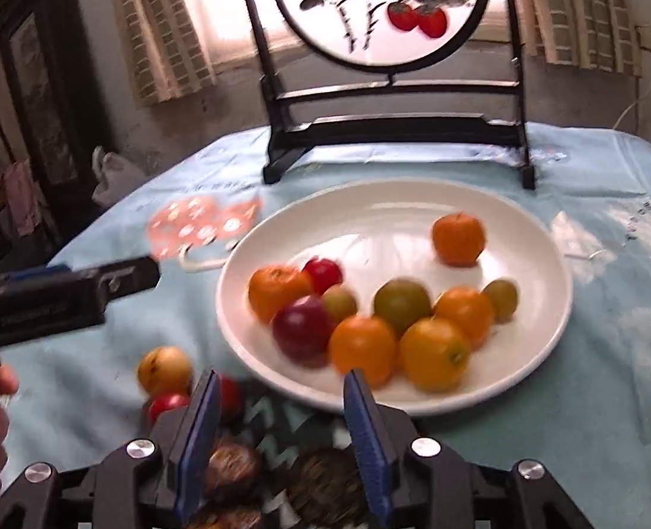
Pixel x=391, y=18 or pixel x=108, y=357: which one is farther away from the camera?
pixel x=391, y=18
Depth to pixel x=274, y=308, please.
approximately 0.232 m
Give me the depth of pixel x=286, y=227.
approximately 0.332 m
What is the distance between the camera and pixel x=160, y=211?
approximately 0.447 m
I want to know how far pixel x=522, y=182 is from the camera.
approximately 0.391 m
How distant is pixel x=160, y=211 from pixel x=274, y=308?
approximately 0.302 m
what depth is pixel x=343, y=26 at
approximately 0.413 m
